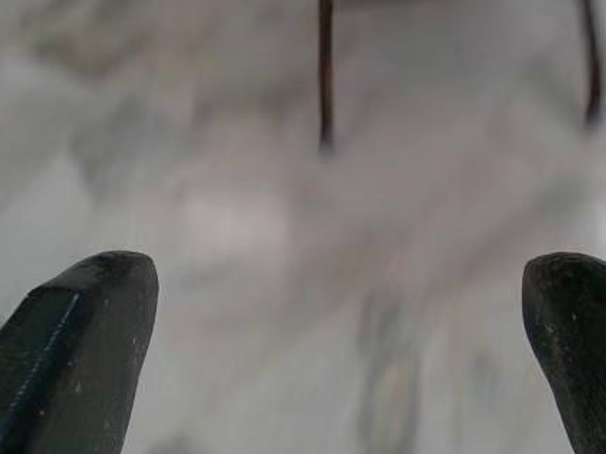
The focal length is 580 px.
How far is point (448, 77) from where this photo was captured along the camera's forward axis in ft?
3.327

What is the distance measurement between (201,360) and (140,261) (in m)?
0.784

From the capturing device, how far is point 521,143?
93.2 centimetres

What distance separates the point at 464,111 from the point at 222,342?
1.808 ft

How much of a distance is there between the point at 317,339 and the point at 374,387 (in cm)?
10.6

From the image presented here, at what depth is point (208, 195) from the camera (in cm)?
97.4

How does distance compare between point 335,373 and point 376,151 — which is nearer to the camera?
point 335,373

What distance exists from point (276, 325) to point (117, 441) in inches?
30.44

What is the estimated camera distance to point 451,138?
3.132 feet

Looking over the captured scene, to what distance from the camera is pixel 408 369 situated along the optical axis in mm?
786

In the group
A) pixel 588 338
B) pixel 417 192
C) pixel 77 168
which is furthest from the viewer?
pixel 77 168

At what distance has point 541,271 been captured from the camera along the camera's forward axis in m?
0.094

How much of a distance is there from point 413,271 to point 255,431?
323mm

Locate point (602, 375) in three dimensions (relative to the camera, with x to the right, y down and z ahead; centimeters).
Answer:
(3.9, 1.9, 7.5)

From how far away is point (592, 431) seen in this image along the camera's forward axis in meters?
0.078

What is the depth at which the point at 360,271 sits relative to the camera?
870 millimetres

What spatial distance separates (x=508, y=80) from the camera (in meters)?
0.990

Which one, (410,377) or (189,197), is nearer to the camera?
(410,377)

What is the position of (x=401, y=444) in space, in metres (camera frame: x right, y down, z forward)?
(0.127, 0.279, 0.736)

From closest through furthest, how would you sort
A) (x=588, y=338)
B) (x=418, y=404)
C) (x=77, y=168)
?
(x=588, y=338) < (x=418, y=404) < (x=77, y=168)

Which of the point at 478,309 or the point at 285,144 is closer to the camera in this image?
the point at 478,309

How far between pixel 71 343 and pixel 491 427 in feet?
2.480

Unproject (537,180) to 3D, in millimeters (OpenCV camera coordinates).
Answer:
(366, -74, 899)
